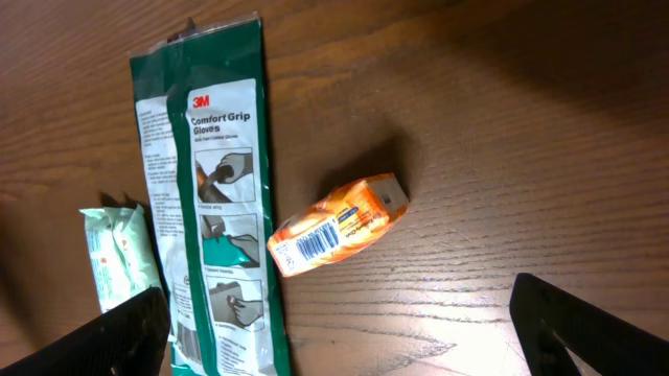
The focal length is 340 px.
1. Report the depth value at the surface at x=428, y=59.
195 millimeters.
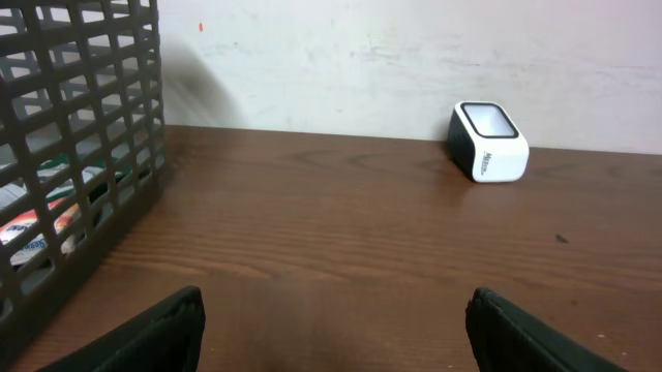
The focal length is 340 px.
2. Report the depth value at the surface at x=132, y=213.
362 millimeters.
